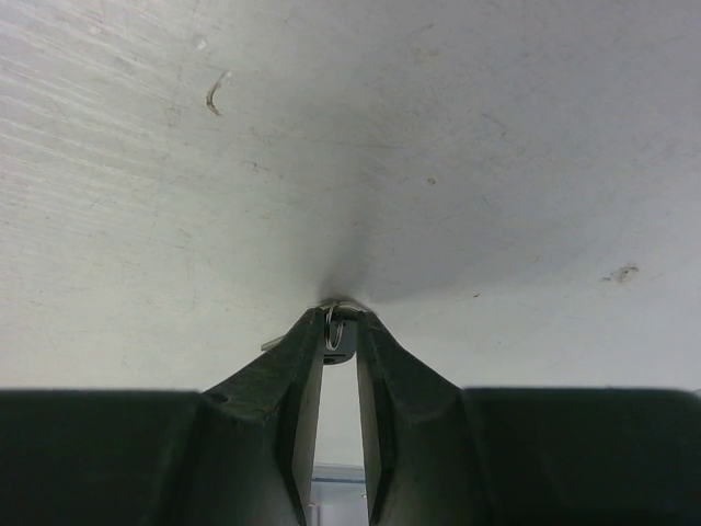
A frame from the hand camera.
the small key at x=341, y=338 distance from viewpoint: 16.3 cm
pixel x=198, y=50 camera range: 8.0 cm
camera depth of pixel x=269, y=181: 10.9 cm
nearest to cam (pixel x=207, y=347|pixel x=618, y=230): pixel x=618, y=230
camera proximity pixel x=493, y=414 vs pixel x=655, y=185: pixel x=493, y=414
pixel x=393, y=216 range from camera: 12.3 cm
